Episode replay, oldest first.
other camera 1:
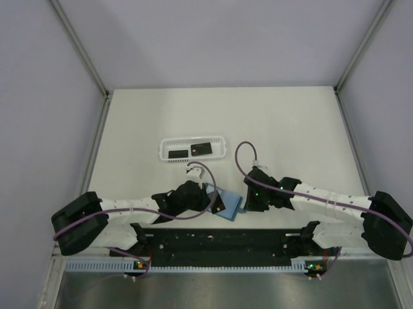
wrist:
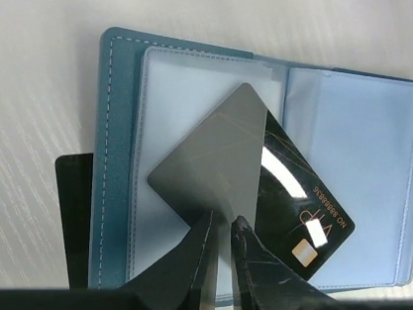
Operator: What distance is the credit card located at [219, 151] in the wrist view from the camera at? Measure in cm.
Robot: 14.9cm
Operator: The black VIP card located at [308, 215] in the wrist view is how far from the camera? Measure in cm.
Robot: 16.4cm
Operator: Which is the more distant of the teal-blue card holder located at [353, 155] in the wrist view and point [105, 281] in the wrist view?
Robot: The teal-blue card holder located at [353, 155] in the wrist view
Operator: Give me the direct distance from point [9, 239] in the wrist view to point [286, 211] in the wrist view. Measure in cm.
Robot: 10.5cm
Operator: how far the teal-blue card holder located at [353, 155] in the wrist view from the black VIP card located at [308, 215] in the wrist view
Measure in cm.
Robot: 3.4cm
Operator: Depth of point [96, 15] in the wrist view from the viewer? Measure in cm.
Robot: 13.6cm
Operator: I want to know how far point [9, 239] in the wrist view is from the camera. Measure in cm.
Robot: 13.0cm
